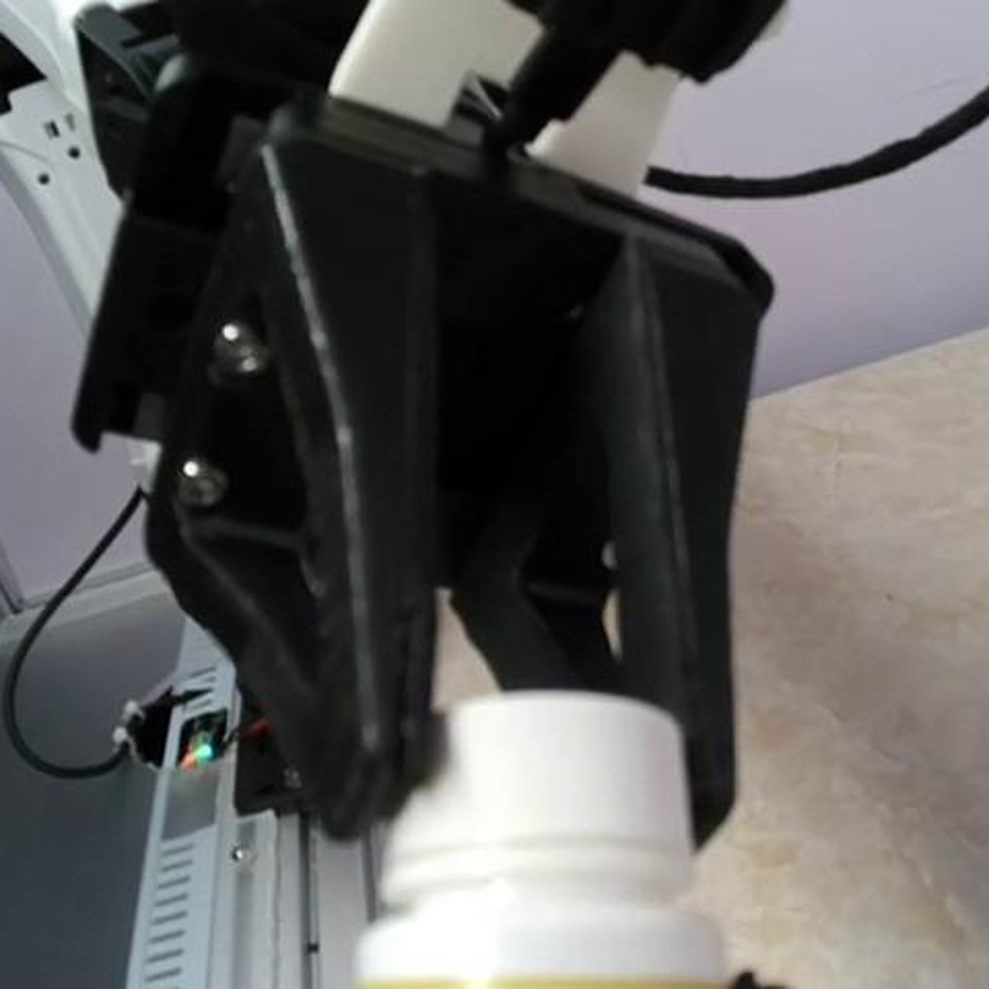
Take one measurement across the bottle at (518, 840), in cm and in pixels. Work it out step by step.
Physical span ≈ 2.6 cm
Edge pixels: (388, 840), (691, 840)
Apparent span = 691 - 388 = 303 px
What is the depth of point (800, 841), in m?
0.395
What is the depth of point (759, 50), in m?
0.682
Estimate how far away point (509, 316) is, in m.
0.144
